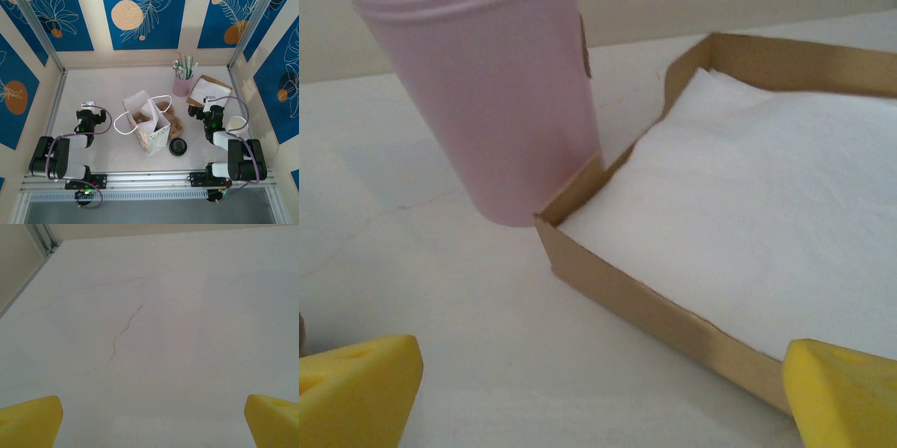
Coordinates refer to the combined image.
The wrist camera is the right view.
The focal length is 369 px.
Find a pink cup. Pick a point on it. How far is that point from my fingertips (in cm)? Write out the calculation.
Where the fingertips would meet: pixel (601, 355), depth ≈ 9.4 cm
Pink cup: pixel (500, 103), depth ≈ 18.4 cm
Ahead = object depth - fingertip depth = 18.4 - 9.4 = 9.0 cm
Right of the fingertips ≈ -5.0 cm
Down from the fingertips ≈ -9.4 cm
Total distance = √(ahead² + right² + down²) = √(9.0² + (-5.0)² + (-9.4)²) = 13.9 cm
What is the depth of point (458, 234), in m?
0.26
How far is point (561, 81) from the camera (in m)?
0.19
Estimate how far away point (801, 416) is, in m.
0.09
